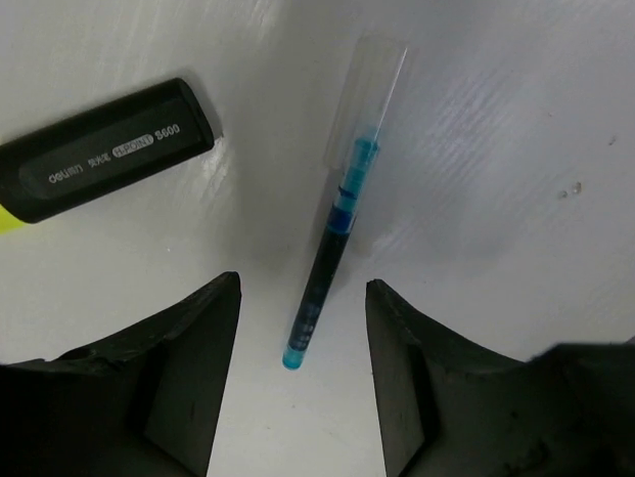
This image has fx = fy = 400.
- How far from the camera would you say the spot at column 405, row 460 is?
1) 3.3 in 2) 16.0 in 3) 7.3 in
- 1)
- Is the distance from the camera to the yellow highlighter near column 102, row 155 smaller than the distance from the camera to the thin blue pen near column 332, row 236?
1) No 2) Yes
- 2)
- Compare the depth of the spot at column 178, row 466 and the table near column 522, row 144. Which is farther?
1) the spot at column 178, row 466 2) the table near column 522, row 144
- 2)
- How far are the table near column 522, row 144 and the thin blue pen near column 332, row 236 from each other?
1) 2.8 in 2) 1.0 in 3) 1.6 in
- 1)
